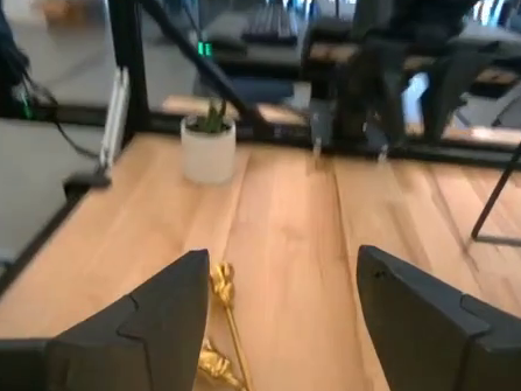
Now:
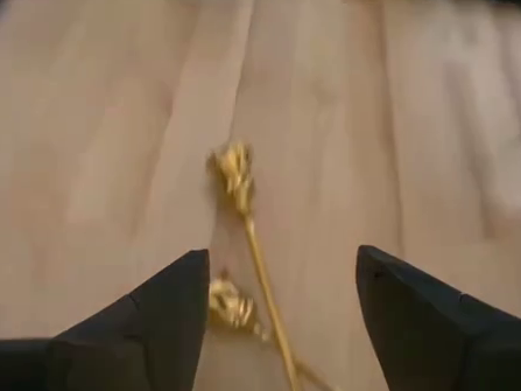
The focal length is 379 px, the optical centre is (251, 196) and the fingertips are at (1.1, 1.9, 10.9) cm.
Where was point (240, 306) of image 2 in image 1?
[219, 362]
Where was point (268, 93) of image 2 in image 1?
[250, 235]
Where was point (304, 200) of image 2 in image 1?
[274, 298]
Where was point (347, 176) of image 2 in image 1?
[310, 282]
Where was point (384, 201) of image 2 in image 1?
[340, 297]
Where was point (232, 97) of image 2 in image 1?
[223, 239]
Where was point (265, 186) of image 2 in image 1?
[245, 292]
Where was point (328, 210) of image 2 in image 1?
[293, 304]
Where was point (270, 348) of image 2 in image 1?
out of view
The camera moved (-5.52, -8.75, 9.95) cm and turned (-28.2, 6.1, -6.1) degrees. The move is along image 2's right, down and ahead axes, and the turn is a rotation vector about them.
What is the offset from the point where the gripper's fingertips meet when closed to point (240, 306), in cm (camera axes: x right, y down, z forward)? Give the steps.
Match in image 1: (219, 362)
Lens distortion: small
Without the rotation = (219, 362) rotated by (28.2, -6.1, 6.1) degrees = (175, 161)
Shift in y = 161 - 306 = -145 px
Pixels from centre = 161 - 196 = -35 px
Depth = (focal length * move down - pixels from centre * move ahead) / shift = (379 * (-8.75) - (-35) * 9.95) / (-145) = (-3316.25 - (-348.25)) / (-145) = -2968 / (-145) = 20.5 cm
Right of the camera = (x - centre x) * depth / focal length = (240 - 251) * 20.5 / 379 = -0.6 cm
Down from the camera = (y - centre y) * depth / focal length = (306 - 196) * 20.5 / 379 = 5.9 cm
From the fingertips = (right, down, depth) - fingertips = (-0.6, 5.9, 20.5) - (1.1, 1.9, 10.9) = (-1.7, 4.0, 9.6) cm
Between the fingers? no
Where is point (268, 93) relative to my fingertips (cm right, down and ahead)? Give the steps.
Match in image 1: (250, 235)
Lens distortion: small
Without the rotation = (250, 235) rotated by (28.2, -6.1, 6.1) degrees = (213, 37)
Shift in y = 37 - 93 = -56 px
Pixels from centre = 37 - 196 = -159 px
Depth = (focal length * move down - pixels from centre * move ahead) / shift = (379 * (-8.75) - (-159) * 9.95) / (-56) = (-3316.25 - (-1582.05)) / (-56) = -1734.2 / (-56) = 31.0 cm
Right of the camera = (x - centre x) * depth / focal length = (268 - 251) * 31.0 / 379 = 1.4 cm
Down from the camera = (y - centre y) * depth / focal length = (93 - 196) * 31.0 / 379 = -8.4 cm
From the fingertips = (right, down, depth) - fingertips = (1.4, -8.4, 31.0) - (1.1, 1.9, 10.9) = (0.3, -10.3, 20.1) cm
Between the fingers? no
